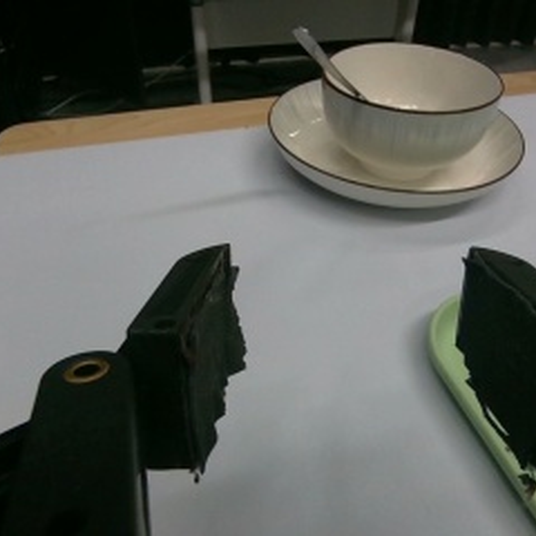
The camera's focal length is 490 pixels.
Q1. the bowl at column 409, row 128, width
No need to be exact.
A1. I'd put it at 10 cm.

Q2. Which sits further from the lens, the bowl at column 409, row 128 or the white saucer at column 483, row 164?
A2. The more distant is the white saucer.

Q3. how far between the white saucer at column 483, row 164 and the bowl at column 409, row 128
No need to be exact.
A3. I get 9 cm.

